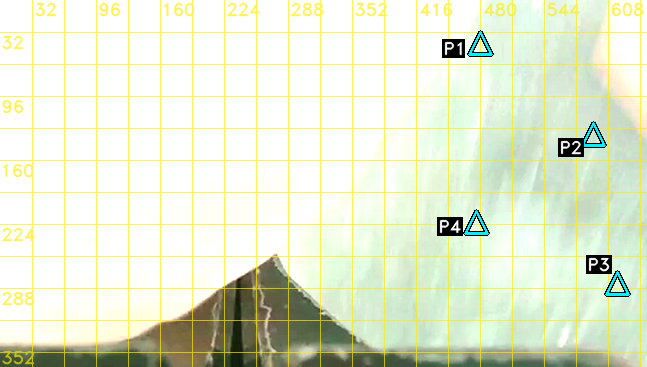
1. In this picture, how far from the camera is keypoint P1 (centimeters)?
About 26.7 cm.
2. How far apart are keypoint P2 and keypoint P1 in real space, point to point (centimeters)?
About 5.8 cm.
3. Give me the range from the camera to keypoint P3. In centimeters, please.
About 24.1 cm.
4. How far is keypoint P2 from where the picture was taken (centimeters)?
About 25.4 cm.
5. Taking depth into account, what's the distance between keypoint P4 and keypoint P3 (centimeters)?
About 5.4 cm.
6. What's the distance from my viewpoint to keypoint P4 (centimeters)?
About 25.1 cm.
